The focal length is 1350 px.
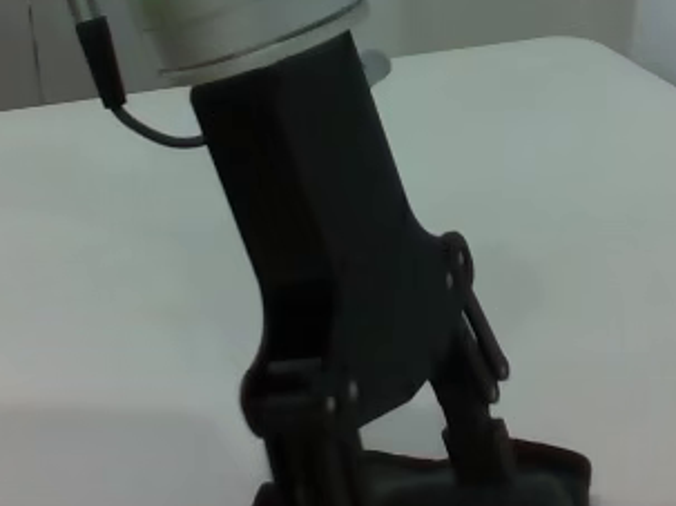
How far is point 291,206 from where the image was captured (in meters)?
0.334

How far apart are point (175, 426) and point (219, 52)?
8.64 inches

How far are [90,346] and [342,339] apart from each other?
23.6cm

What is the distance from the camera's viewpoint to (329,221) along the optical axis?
33.5 centimetres

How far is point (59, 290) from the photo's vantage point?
591 mm

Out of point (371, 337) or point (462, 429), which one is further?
point (462, 429)

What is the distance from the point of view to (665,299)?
58.7cm

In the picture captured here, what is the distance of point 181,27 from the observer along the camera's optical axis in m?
0.318

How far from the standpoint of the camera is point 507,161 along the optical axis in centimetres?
70.9

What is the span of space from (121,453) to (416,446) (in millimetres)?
106

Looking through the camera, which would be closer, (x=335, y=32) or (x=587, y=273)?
(x=335, y=32)

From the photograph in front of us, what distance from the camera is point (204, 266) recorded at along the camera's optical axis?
0.612m

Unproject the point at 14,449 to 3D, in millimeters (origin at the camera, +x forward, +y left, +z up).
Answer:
(493, 116, -70)

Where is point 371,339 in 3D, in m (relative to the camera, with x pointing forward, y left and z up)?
(0.348, -0.009, -0.022)

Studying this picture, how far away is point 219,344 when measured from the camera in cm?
55.4

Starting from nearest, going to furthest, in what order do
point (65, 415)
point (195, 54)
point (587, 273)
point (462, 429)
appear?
point (195, 54), point (462, 429), point (65, 415), point (587, 273)

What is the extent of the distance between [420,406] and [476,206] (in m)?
0.172

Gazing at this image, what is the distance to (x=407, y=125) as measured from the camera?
29.51 inches

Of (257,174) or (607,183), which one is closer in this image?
(257,174)

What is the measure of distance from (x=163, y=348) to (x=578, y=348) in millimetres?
168

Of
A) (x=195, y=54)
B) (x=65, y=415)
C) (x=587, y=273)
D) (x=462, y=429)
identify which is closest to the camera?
(x=195, y=54)

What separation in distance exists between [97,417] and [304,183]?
0.213 metres

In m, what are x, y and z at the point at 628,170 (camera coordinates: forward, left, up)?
(0.701, -0.150, 0.043)
